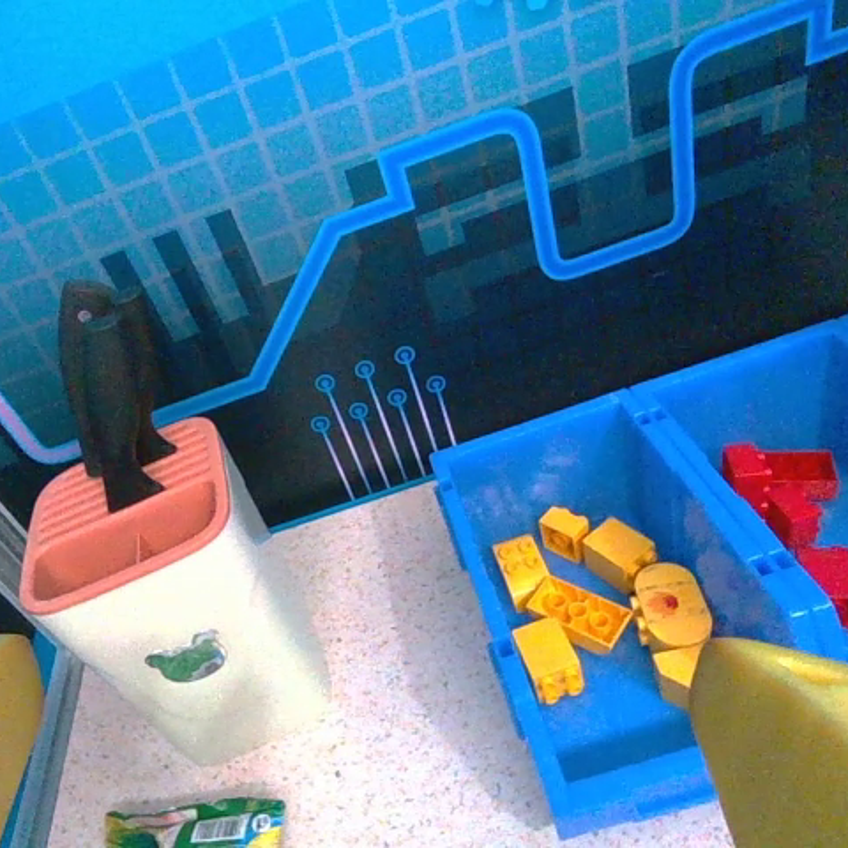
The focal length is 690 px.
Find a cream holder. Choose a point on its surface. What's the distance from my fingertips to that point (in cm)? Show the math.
Where the fingertips would meet: pixel (361, 675), depth ≈ 9.3 cm
Cream holder: pixel (166, 585), depth ≈ 38.5 cm
Ahead = object depth - fingertip depth = 38.5 - 9.3 = 29.2 cm
Right of the fingertips ≈ -10.5 cm
Down from the fingertips ≈ 5.7 cm
Distance = sqrt(ahead^2 + right^2 + down^2) = sqrt(29.2^2 + (-10.5)^2 + 5.7^2) = 31.5 cm
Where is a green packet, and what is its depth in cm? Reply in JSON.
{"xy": [196, 822], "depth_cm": 44.4}
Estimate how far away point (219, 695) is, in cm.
44.8
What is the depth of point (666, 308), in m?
0.607
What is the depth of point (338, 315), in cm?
57.2
